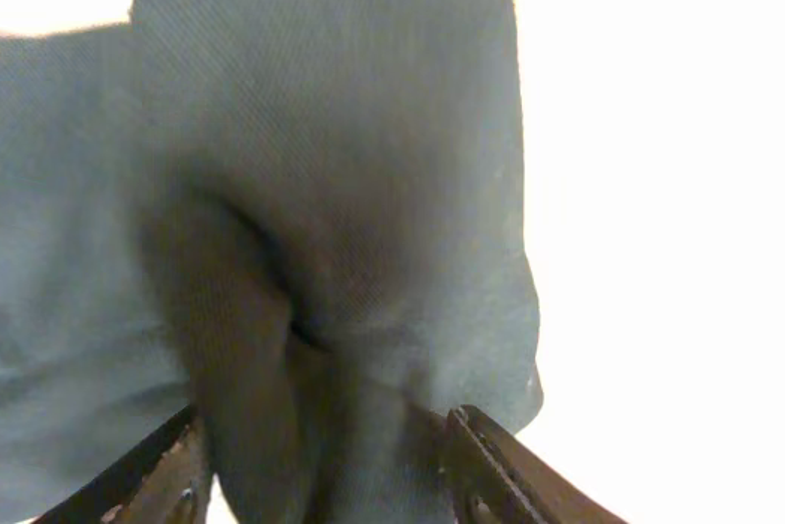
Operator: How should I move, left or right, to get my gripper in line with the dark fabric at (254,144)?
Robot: Left.
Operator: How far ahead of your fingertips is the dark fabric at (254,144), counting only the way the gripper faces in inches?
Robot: 1.5in.
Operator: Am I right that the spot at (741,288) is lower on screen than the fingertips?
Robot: No.
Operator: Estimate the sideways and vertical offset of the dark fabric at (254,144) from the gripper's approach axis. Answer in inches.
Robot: 0.7in to the left; 1.9in up.
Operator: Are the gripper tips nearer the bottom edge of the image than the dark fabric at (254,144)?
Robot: Yes.
